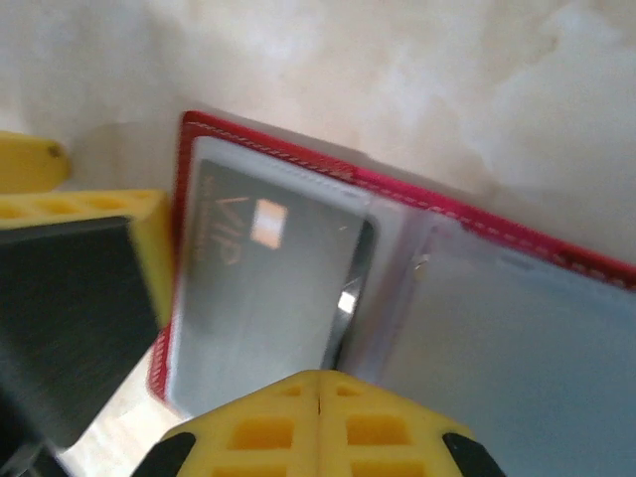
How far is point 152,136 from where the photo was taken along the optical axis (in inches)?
4.93

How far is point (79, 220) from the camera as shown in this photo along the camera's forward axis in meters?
0.084

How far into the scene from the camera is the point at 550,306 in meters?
0.075

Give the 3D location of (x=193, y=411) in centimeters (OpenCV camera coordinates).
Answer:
(-4.2, 5.7, 13.1)

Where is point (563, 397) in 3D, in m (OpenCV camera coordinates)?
(0.049, 0.031, 0.077)

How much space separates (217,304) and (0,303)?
0.175 feet

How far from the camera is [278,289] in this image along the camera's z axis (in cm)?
10.2

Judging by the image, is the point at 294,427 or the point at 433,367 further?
the point at 433,367

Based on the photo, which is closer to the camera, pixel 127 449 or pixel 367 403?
pixel 367 403

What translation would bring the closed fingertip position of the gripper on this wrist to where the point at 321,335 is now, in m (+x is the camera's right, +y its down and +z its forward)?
(0.000, -0.012, 0.006)

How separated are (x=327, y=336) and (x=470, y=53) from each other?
7.0 cm

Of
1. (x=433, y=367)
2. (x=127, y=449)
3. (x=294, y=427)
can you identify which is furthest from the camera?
(x=127, y=449)

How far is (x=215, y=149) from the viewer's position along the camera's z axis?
0.103 m

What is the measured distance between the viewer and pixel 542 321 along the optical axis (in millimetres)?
77

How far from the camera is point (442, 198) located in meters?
0.081

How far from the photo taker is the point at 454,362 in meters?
0.088

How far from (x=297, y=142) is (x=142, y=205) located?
44mm

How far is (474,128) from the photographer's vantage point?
76 millimetres

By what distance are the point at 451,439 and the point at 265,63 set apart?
0.297 ft

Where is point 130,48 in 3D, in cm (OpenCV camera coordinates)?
(-5.9, -6.1, 12.1)

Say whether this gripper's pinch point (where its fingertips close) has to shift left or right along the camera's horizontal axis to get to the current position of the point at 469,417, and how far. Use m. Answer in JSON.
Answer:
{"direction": "right", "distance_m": 0.034}

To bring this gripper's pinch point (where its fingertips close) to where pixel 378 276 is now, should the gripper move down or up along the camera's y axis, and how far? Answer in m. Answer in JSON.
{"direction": "up", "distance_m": 0.028}

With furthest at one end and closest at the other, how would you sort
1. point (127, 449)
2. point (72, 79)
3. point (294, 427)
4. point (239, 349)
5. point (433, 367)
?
point (127, 449), point (72, 79), point (239, 349), point (433, 367), point (294, 427)

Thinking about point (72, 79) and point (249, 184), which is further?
point (72, 79)

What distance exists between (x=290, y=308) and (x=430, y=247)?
39 millimetres

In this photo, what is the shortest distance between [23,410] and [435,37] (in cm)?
11.5

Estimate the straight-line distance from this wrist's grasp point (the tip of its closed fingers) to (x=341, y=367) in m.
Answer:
0.009
